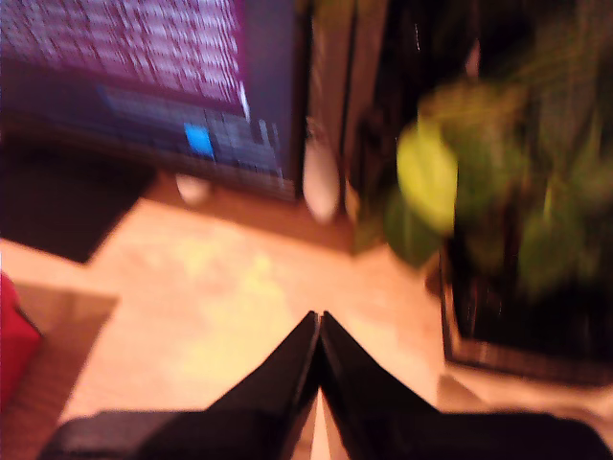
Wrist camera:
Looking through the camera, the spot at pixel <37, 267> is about 0.379 m away.
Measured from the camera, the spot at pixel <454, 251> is 0.316 m away.
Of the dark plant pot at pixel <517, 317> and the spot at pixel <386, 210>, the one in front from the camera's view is the spot at pixel <386, 210>.
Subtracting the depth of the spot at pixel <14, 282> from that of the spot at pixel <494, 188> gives -0.163 m.
